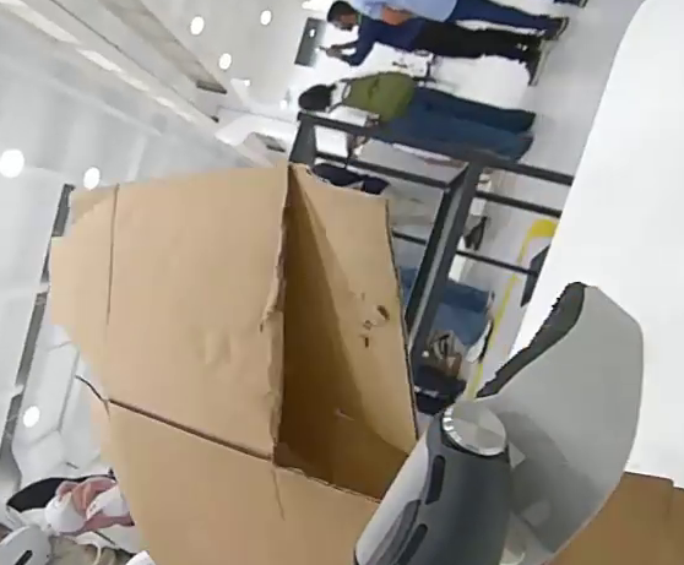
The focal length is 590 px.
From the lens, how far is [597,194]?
627 millimetres

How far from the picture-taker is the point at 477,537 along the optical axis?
0.08 metres

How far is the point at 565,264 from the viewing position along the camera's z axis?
66.5 cm

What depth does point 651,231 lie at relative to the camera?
0.49 m

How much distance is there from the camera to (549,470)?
94mm

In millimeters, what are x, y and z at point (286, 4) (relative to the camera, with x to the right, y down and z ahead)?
(-562, -2641, 5594)

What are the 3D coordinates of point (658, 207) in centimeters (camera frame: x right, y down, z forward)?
(22.0, -5.2, 48.5)

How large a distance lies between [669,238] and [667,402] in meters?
0.12

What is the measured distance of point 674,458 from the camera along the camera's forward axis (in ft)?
1.24

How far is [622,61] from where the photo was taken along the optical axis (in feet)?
2.15

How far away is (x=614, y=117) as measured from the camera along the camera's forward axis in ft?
2.07
